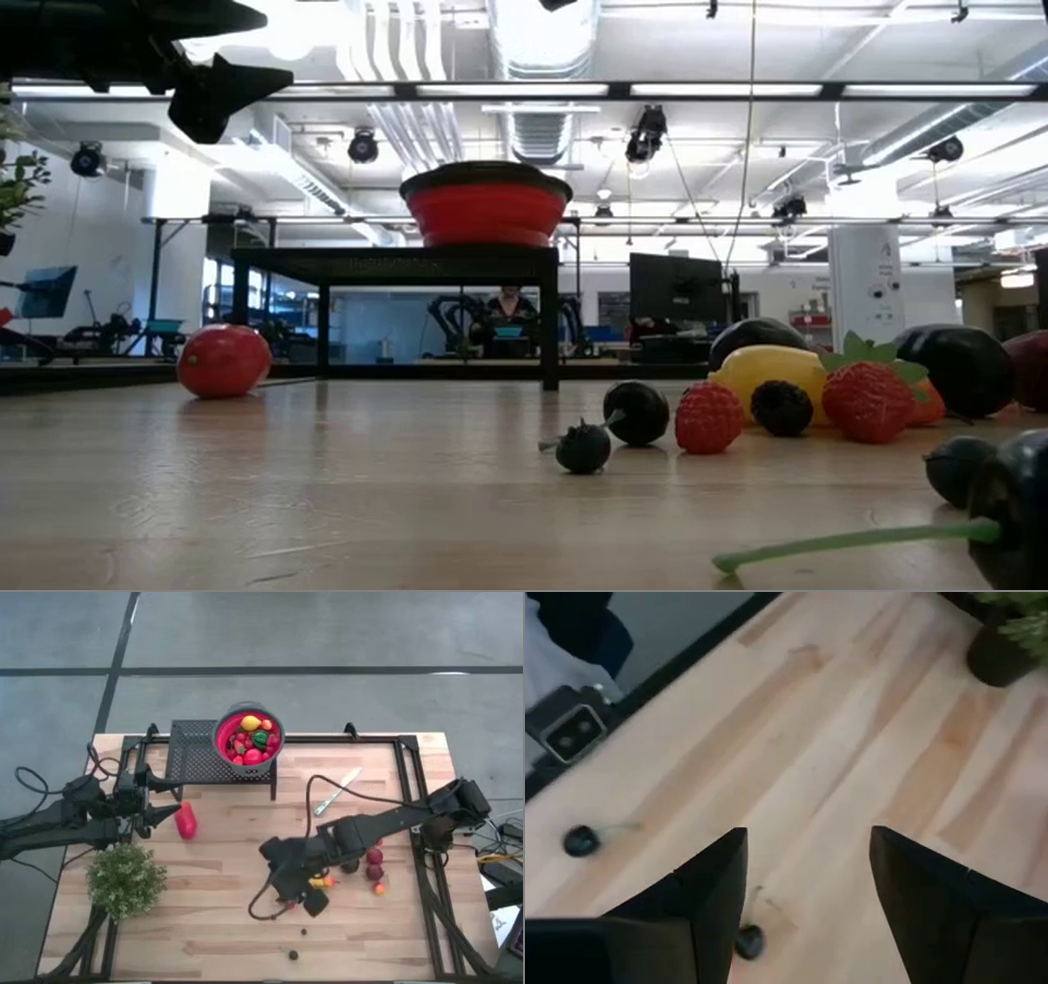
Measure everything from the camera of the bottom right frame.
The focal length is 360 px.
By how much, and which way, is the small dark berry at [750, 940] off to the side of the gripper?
Roughly 3.3 cm to the left.
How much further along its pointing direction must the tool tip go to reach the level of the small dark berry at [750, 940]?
Roughly 10.0 cm ahead of the tips.
